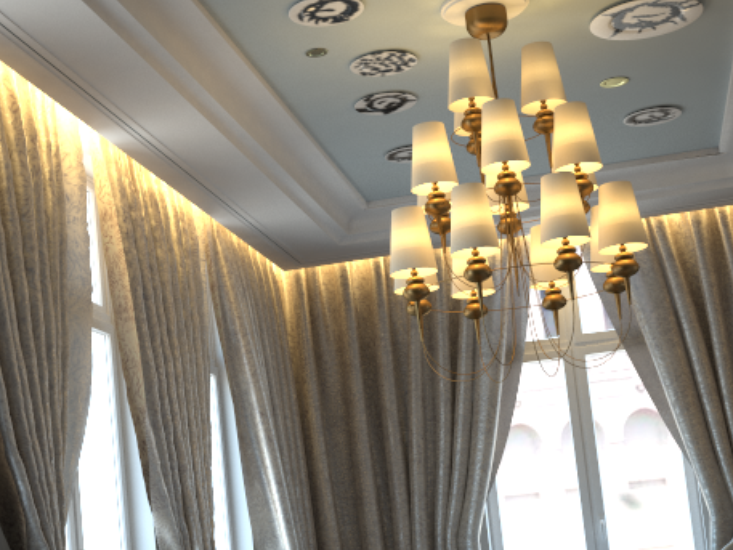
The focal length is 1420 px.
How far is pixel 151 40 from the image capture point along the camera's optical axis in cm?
766

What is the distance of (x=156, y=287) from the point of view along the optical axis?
9667 mm

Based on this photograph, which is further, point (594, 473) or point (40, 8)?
point (594, 473)

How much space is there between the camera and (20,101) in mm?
7940

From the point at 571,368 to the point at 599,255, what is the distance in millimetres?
5098

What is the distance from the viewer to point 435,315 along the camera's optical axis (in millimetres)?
12918

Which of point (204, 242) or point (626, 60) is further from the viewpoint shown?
point (204, 242)

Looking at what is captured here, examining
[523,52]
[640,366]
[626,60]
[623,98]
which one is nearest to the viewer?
[523,52]

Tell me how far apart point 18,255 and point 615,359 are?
13.0 meters

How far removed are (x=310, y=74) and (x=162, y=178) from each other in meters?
1.54

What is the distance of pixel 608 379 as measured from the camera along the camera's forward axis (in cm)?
1930

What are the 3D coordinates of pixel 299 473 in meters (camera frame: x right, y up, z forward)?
(-0.59, -1.74, 12.34)

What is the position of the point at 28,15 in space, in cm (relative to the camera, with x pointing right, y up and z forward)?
(-166, 127, 702)

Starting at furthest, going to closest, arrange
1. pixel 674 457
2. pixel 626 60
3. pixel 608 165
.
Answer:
pixel 674 457 → pixel 608 165 → pixel 626 60

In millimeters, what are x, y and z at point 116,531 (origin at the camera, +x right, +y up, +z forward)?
(-1685, -1727, 9438)

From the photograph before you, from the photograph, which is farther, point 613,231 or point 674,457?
point 674,457

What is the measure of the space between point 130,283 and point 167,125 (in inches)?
44.4

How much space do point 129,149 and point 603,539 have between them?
5.87 metres

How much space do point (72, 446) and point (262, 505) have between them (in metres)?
3.91

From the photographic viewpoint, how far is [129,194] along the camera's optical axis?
9541mm

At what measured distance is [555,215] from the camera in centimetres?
726

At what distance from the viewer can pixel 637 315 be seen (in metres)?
12.5

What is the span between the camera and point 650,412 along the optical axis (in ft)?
62.7
